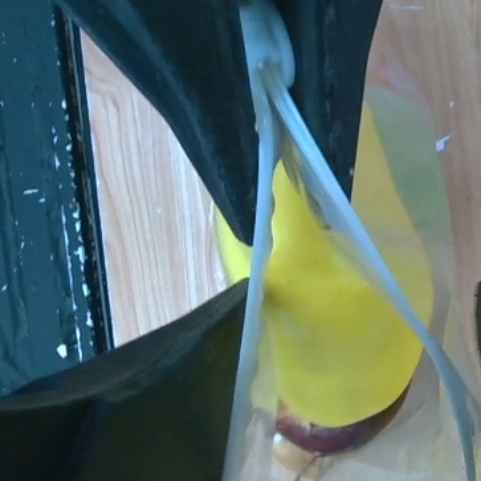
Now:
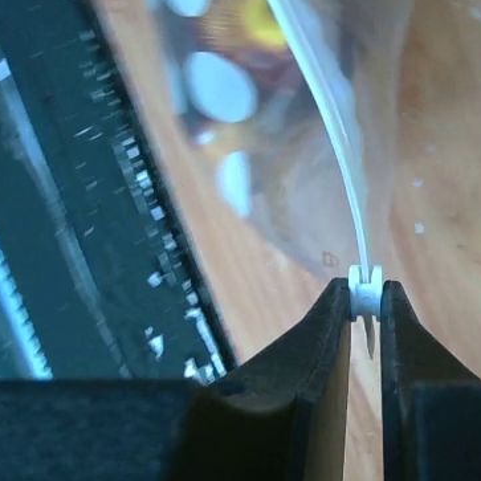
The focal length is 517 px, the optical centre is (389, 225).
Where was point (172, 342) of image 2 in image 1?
hidden
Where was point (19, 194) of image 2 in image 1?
out of view
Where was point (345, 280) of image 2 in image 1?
moved
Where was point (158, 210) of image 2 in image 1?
[86, 287]
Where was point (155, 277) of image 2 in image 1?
[63, 349]
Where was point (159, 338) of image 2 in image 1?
hidden
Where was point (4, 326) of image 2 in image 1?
out of view
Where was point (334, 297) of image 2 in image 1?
on the gripper
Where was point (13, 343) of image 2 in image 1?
out of view
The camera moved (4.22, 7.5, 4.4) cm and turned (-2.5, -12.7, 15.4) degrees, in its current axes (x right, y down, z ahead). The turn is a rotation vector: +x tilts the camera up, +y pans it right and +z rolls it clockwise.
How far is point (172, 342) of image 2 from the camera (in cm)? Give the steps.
Same point in image 1: hidden, so can't triangulate
Depth ≈ 32.9 cm
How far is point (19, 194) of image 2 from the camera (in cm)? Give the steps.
Same point in image 1: out of view, so can't triangulate
Depth ≈ 33.2 cm
